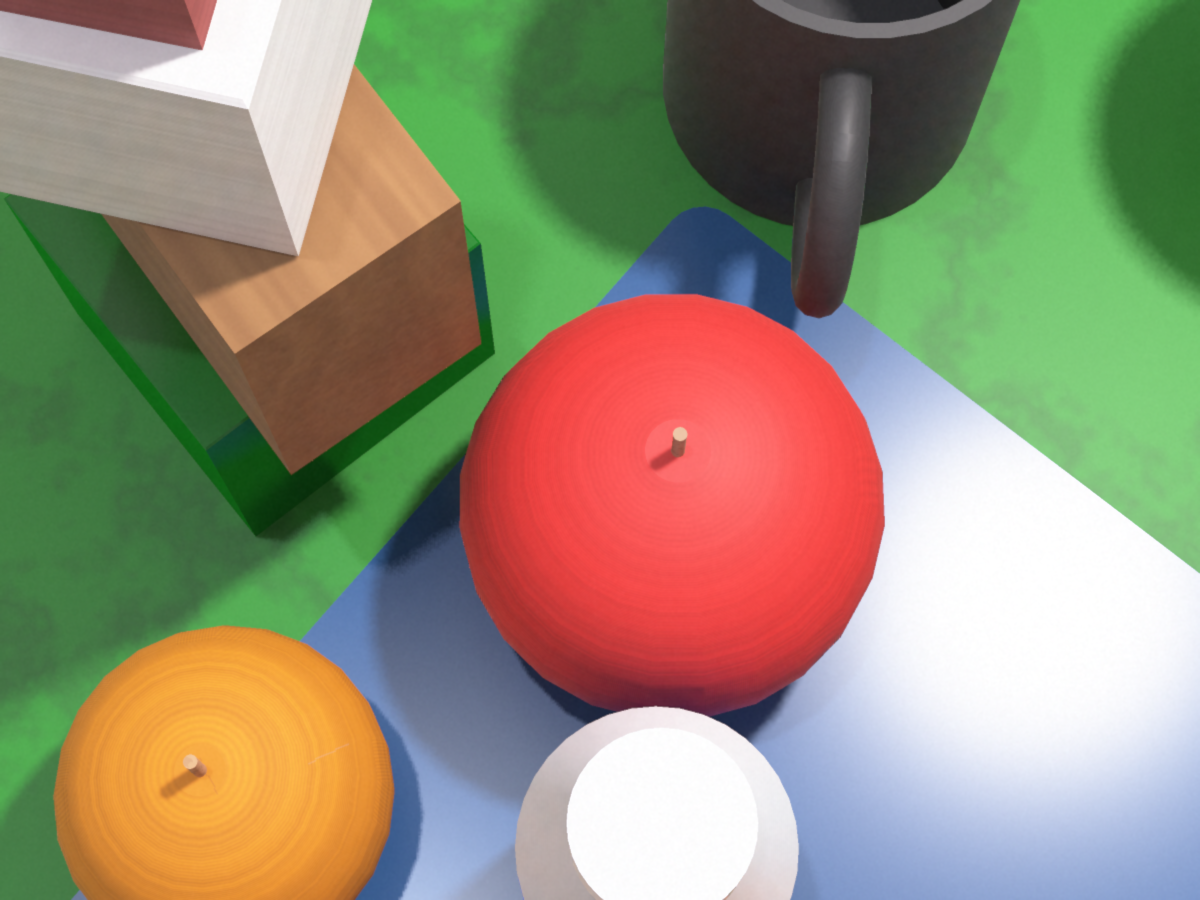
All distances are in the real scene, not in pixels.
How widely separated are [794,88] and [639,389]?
0.071 m

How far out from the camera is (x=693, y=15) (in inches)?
17.41

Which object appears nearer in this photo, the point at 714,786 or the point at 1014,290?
the point at 714,786

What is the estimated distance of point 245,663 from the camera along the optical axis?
0.417 meters

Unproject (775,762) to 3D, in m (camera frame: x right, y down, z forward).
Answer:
(0.036, 0.064, 0.464)

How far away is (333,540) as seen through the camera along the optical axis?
0.478 metres

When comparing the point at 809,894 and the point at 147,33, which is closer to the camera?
the point at 147,33

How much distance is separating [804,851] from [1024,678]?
0.193 ft

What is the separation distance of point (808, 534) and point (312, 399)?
9.2 centimetres

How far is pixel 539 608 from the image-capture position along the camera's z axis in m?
0.414

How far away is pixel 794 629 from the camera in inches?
16.27

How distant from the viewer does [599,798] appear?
14.01 inches

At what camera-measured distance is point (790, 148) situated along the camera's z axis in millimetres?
461

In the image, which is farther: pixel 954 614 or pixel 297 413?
pixel 954 614

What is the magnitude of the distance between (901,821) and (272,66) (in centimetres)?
22.5

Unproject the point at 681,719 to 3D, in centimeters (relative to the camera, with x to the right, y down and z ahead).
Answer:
(1.4, 4.6, 38.7)

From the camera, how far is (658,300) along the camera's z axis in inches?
16.92
